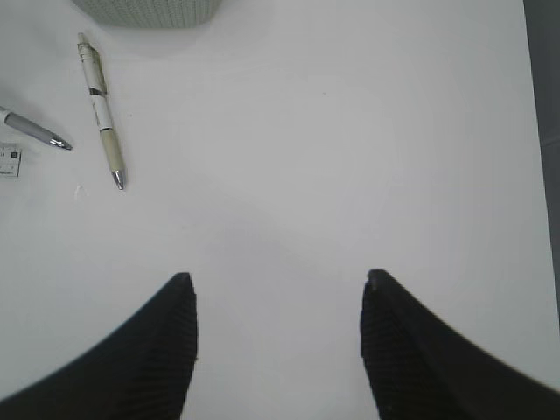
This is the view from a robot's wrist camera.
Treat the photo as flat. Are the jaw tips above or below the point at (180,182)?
Below.
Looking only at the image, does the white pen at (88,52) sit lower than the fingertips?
No.
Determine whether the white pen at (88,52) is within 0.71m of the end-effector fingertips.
Yes.
